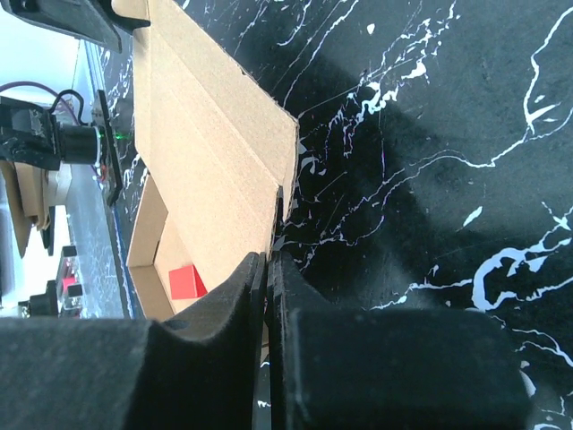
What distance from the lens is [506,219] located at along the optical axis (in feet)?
0.423

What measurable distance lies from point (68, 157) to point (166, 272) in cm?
31.0

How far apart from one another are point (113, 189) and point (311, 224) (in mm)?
445

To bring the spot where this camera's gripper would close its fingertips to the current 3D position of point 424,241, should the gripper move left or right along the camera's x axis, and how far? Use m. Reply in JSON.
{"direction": "right", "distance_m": 0.069}

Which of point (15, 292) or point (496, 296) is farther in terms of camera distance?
point (15, 292)

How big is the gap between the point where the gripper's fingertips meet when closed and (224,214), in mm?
58

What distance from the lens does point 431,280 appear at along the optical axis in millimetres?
153

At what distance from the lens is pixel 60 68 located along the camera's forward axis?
2.536 ft

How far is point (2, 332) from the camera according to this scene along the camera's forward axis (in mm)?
33

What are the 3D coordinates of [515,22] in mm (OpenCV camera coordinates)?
(81, -69, 124)

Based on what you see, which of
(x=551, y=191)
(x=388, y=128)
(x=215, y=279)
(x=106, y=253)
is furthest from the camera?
(x=106, y=253)

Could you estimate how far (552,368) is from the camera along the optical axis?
0.119 metres

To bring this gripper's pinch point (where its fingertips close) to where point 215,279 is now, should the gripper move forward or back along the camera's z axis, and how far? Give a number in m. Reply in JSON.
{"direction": "forward", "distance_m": 0.072}

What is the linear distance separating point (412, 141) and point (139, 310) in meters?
0.455

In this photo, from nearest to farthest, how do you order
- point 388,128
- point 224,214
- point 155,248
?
1. point 388,128
2. point 224,214
3. point 155,248

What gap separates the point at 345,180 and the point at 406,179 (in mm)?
36

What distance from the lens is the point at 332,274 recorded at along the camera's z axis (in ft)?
0.651

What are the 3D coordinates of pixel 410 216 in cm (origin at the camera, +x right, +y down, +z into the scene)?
(5.6, -0.1, 15.9)

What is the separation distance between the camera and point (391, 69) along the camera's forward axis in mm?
163

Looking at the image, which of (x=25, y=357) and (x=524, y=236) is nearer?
(x=25, y=357)

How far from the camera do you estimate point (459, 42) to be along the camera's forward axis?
0.454 ft

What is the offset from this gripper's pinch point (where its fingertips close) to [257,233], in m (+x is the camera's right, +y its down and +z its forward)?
(-0.006, -0.010, 0.019)

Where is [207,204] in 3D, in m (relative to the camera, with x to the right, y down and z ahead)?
(-0.049, -0.008, 0.216)

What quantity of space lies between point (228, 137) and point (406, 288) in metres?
0.115

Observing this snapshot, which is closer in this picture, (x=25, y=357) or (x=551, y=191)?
(x=25, y=357)

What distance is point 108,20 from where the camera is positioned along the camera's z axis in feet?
0.795

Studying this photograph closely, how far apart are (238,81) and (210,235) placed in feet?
0.304
